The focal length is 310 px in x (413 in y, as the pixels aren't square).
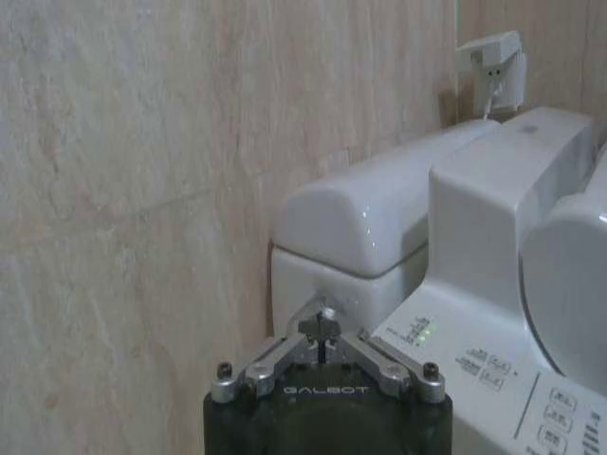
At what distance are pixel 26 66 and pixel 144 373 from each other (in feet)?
0.725

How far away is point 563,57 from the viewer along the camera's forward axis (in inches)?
26.54

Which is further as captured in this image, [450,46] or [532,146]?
[450,46]

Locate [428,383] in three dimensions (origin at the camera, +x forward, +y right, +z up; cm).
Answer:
(12.7, 5.0, -4.7)

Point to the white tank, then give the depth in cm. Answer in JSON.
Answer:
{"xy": [379, 222], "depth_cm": 27.9}

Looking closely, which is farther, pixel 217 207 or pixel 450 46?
pixel 450 46

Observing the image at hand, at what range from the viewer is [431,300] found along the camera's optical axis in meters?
0.244

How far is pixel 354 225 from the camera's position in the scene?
284mm

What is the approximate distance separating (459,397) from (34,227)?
0.324 metres

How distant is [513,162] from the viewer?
0.254 meters

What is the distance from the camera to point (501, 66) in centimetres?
70.2

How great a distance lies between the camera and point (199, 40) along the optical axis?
33.3 cm

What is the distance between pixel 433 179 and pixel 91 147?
0.971ft

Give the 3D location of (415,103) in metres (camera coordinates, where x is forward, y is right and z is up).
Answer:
(0.669, 0.237, 0.210)

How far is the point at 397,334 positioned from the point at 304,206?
15.4cm

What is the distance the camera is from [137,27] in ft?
0.953

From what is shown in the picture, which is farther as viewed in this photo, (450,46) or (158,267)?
(450,46)

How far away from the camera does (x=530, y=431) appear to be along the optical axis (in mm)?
155
